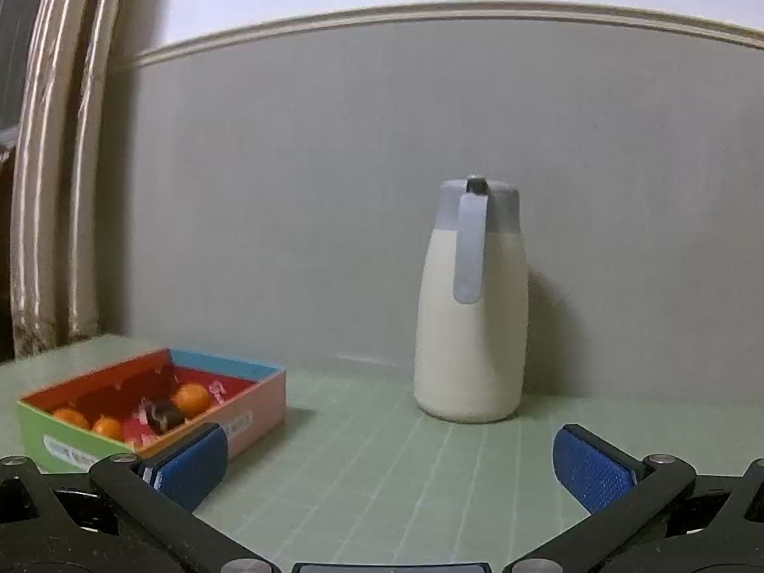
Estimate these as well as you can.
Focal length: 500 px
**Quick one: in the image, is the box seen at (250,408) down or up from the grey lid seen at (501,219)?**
down

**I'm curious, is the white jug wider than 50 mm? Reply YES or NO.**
YES

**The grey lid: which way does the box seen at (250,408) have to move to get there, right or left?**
right

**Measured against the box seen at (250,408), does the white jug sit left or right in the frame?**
right

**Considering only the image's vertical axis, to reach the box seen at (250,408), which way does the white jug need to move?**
down

